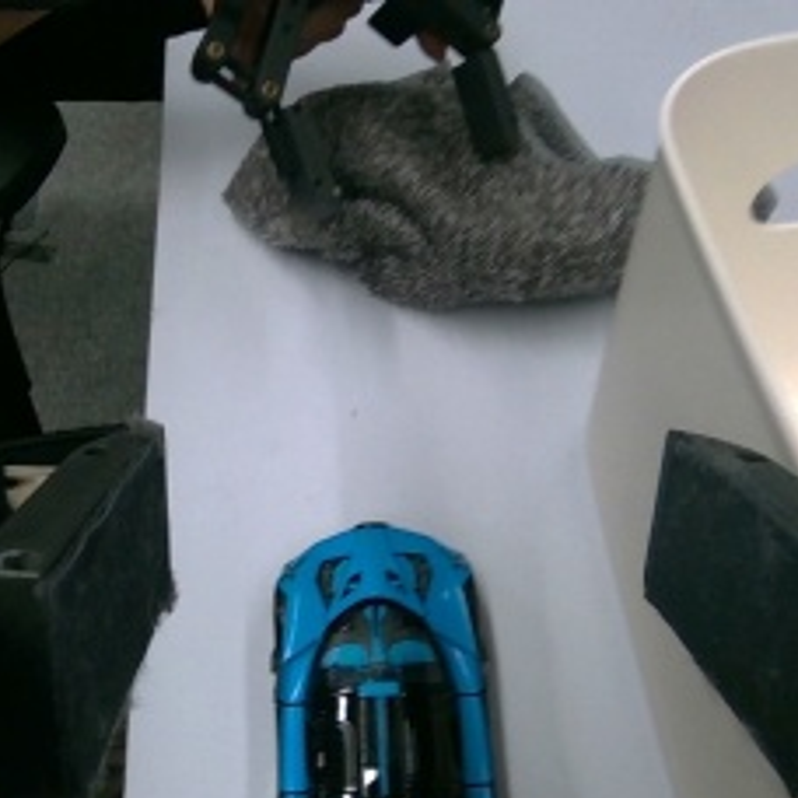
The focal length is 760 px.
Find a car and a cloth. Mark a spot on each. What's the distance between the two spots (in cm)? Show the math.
Car: pixel (383, 698), depth ≈ 22.1 cm
Cloth: pixel (435, 194), depth ≈ 30.6 cm
Gap in the image plane ≈ 17.4 cm
Depth gap = 30.6 − 22.1 = 8.5 cm
Straight-line distance = √(gap in the image plane² + depth gap²) = √(17.4² + 8.5²) = 19.4 cm
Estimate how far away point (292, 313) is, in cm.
34.3
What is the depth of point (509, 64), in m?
0.43
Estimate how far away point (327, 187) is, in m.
0.30
